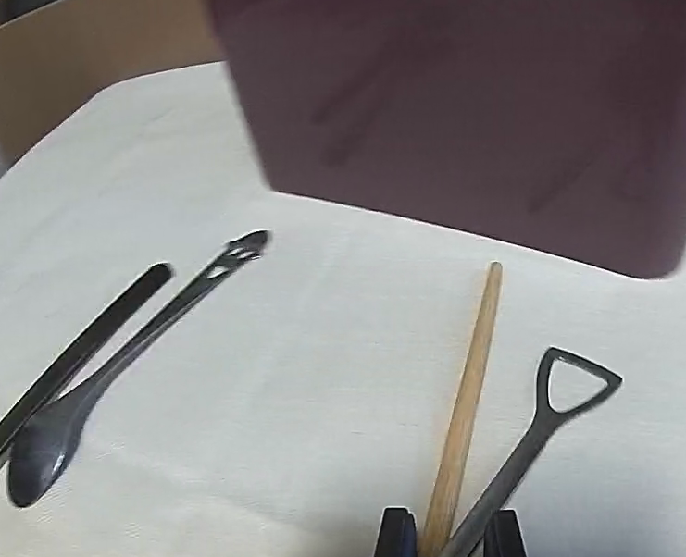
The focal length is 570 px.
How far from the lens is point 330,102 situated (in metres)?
0.194

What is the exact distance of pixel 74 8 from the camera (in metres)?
0.411

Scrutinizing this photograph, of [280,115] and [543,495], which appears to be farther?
[280,115]

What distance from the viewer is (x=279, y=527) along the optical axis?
132 mm

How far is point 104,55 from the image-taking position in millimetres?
435

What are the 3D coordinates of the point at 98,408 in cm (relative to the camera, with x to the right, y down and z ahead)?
(-8.4, 4.0, 17.6)

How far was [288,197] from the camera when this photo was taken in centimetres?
24.1

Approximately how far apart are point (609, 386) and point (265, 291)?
118 millimetres

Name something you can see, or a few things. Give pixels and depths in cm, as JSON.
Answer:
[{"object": "shovel-style handle", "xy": [545, 420], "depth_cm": 13.8}, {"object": "wooden chopstick", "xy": [467, 392], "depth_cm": 15.1}, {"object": "maroon utensil bin", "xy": [480, 78], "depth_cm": 15.5}]

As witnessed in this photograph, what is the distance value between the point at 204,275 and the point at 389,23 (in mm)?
112

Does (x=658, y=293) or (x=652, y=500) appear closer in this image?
(x=652, y=500)

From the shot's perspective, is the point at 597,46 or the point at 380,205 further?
the point at 380,205

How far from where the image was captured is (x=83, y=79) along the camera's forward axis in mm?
461

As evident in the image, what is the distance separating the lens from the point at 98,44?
42.9 cm

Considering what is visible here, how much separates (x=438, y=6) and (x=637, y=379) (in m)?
0.119

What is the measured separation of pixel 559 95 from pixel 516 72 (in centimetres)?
1.4

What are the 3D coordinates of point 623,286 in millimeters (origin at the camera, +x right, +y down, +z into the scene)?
(89, 0, 168)

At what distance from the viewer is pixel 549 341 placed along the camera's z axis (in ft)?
0.517
